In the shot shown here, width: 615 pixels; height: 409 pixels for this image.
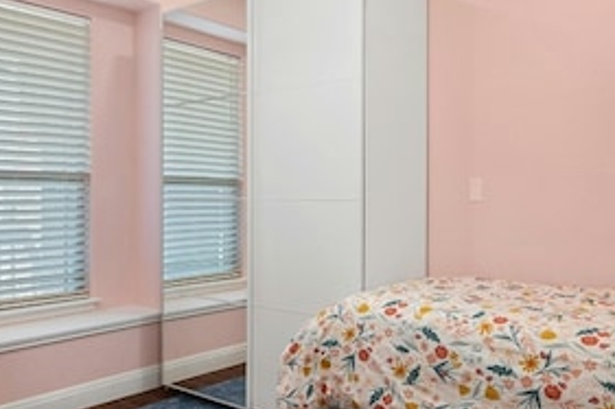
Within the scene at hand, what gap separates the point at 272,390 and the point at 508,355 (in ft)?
5.38

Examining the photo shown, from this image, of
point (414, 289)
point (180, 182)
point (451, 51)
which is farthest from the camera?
point (180, 182)

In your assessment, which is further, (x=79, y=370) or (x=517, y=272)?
(x=79, y=370)

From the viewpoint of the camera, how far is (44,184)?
3.66 m

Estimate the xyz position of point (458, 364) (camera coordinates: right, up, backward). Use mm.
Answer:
(528, -552, -2045)

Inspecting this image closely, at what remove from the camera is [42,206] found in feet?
12.0

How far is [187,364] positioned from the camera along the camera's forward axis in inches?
151

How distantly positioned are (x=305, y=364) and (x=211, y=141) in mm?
1700

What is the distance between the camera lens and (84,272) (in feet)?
12.8

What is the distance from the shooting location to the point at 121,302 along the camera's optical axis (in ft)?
13.3

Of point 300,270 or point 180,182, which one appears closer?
point 300,270

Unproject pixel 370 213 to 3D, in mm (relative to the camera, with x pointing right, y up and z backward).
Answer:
(315, -41, -2885)

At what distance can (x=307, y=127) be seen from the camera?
120 inches

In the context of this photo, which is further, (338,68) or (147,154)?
(147,154)

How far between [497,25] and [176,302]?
253cm

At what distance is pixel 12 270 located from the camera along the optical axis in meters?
3.55

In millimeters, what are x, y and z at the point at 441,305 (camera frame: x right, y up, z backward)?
(525, -390, -2300)

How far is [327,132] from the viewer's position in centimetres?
297

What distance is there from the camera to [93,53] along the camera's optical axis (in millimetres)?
3869

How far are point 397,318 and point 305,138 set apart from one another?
1.17 m

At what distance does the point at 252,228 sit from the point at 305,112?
28.1 inches

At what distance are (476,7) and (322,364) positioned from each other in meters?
2.00

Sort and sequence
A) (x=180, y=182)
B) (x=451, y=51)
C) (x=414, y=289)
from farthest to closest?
(x=180, y=182) → (x=451, y=51) → (x=414, y=289)
